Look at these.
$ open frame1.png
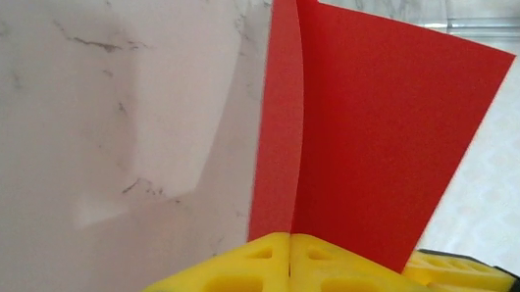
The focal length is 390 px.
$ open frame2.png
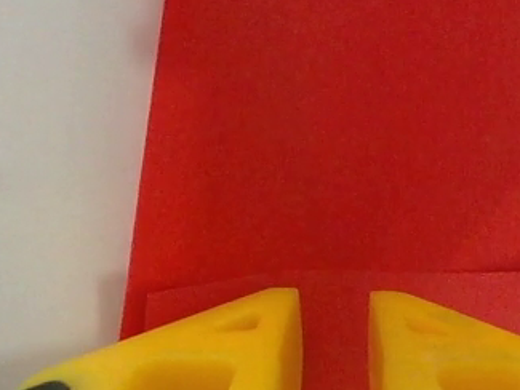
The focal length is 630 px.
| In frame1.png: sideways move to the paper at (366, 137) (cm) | right: 2.1 |
